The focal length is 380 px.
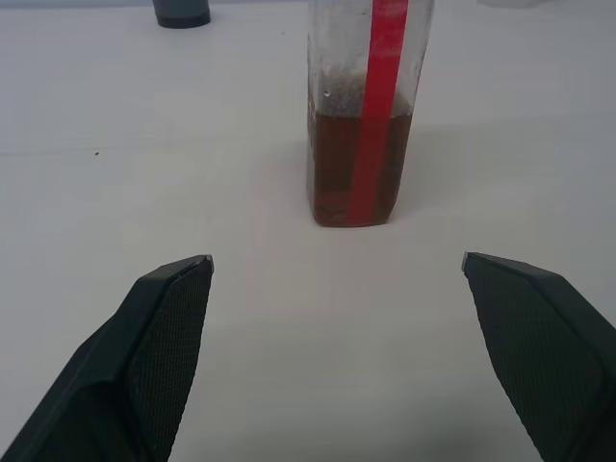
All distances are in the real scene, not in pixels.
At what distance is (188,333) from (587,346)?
75mm

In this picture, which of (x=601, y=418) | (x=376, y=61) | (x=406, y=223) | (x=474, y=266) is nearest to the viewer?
(x=601, y=418)

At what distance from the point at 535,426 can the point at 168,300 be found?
76mm

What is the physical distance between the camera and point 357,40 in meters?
0.138

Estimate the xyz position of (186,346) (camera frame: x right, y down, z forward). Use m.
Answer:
(-0.026, 0.024, 0.081)

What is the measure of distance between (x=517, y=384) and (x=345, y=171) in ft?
0.376

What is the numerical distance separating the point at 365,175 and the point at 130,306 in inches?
5.00

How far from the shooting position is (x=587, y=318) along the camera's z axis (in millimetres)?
65

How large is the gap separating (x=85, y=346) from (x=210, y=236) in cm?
12.9

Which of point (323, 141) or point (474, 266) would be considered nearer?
point (474, 266)

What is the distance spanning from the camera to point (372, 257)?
0.183 metres

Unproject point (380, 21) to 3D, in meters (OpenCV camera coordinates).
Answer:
(0.026, -0.076, 0.133)

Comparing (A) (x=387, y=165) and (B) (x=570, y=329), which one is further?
(A) (x=387, y=165)

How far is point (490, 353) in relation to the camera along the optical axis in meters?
0.091

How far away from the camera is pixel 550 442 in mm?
69

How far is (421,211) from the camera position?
204 millimetres

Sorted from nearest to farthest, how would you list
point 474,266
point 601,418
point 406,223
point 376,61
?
point 601,418, point 474,266, point 376,61, point 406,223

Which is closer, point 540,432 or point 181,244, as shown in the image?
point 540,432

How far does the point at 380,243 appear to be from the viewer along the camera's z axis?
0.189 metres

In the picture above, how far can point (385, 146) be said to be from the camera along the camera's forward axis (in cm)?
16.5

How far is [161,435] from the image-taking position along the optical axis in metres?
0.068

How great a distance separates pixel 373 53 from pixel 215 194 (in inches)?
4.51

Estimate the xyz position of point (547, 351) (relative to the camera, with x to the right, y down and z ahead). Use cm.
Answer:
(4.5, 2.2, 6.9)
